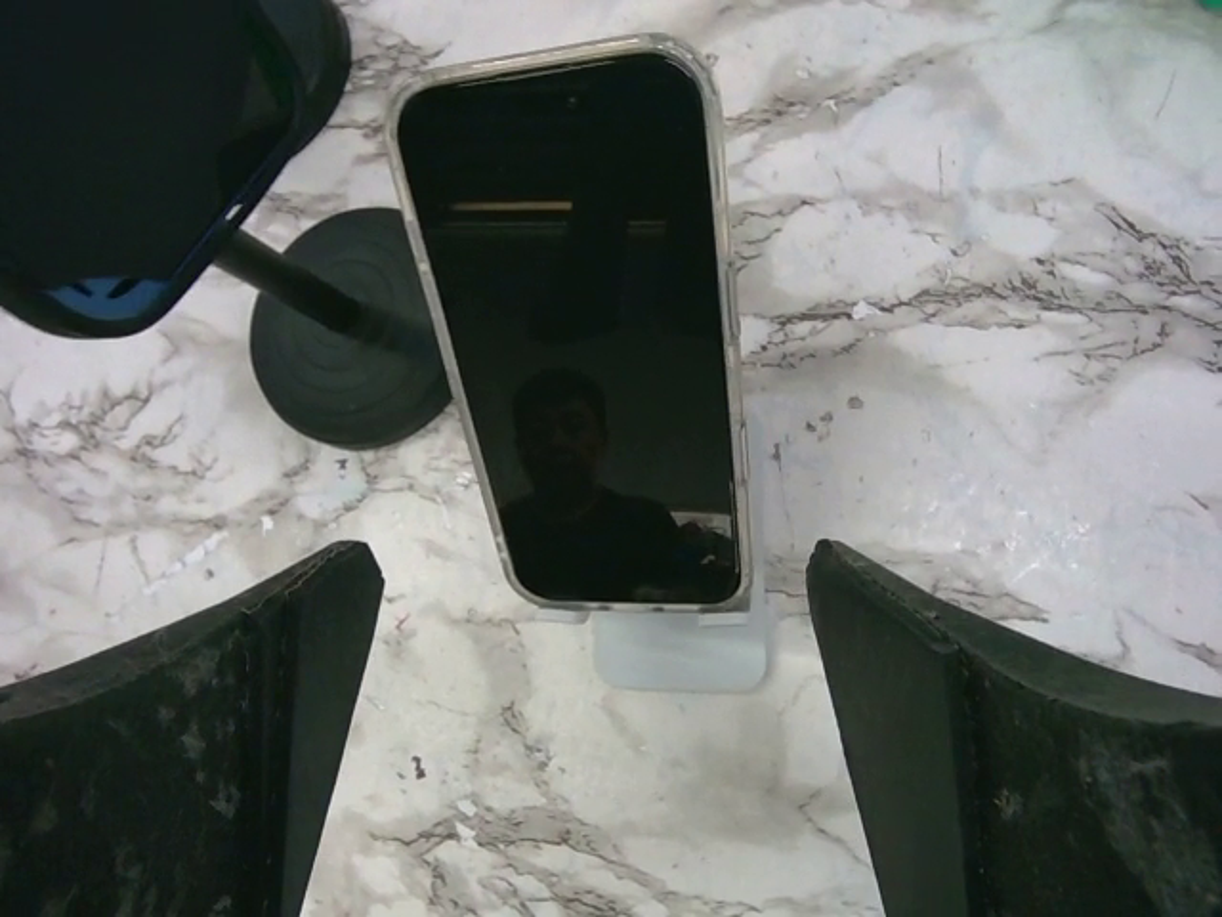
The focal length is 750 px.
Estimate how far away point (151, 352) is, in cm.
37.8
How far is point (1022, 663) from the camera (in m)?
0.084
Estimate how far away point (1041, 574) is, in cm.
26.4
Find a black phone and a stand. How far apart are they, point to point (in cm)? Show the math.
Black phone: at (562, 180), depth ≈ 16.6 cm
Stand: at (346, 358), depth ≈ 32.7 cm
Offset in the image plane ≈ 10.8 cm
Depth offset = 32.7 − 16.6 = 16.1 cm
Distance = √(offset in the image plane² + depth offset²) = √(10.8² + 16.1²) = 19.4 cm
